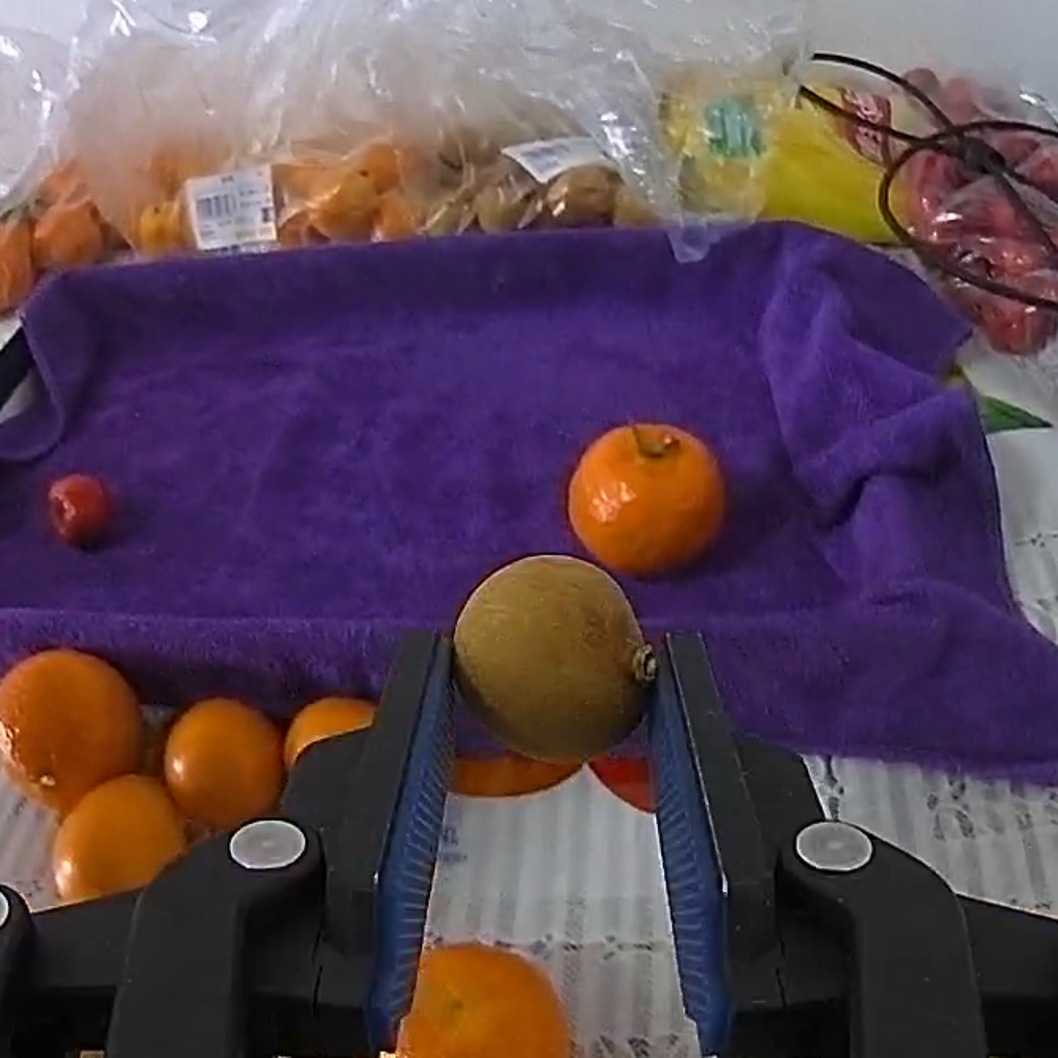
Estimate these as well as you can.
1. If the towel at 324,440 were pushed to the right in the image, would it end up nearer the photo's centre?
yes
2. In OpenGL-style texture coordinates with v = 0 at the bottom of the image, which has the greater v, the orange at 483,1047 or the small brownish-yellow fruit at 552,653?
the small brownish-yellow fruit
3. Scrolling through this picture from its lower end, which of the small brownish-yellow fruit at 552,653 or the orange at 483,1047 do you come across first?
the orange
